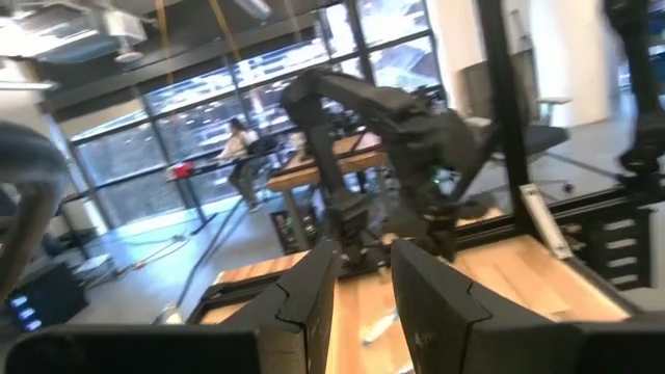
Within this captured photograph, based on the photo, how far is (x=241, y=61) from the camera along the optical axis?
4209 mm

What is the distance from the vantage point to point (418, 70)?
4.062 m

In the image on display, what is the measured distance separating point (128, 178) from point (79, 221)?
2.712ft

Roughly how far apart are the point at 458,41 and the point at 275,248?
3131mm

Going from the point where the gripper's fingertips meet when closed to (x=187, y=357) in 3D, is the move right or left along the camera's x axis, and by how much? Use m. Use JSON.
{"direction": "left", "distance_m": 0.026}

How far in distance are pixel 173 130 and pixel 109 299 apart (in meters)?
2.292

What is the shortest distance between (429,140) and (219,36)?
4417 millimetres

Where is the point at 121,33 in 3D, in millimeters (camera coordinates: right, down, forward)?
(-2433, -1783, 3791)

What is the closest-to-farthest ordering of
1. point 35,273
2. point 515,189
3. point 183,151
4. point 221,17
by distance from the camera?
point 515,189 < point 35,273 < point 221,17 < point 183,151

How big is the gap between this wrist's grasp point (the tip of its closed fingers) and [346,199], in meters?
0.587

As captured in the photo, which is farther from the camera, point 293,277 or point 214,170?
point 214,170

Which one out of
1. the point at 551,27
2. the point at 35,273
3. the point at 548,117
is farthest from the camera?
the point at 551,27

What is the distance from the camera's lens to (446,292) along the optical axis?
70mm

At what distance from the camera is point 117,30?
3751 mm

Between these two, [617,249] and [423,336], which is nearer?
[423,336]

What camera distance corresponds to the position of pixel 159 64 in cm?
429.5

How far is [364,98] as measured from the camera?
19.84 inches

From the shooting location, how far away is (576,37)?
11.954 feet

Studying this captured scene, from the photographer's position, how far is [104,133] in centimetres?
461.1

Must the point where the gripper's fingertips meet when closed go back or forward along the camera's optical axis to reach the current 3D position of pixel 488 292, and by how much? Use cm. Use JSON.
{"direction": "back", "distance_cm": 4.0}

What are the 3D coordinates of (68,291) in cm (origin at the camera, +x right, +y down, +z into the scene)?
(-244.7, 93.0, 305.5)

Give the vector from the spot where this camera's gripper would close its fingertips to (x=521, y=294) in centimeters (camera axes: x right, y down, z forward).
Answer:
(28.6, 14.7, 42.1)

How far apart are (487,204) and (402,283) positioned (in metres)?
0.416

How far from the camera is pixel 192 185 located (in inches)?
183.25

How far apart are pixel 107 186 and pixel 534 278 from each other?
560.1cm

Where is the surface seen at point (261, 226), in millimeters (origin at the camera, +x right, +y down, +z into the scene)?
(-853, 428, 3921)

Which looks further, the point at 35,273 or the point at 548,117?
the point at 35,273
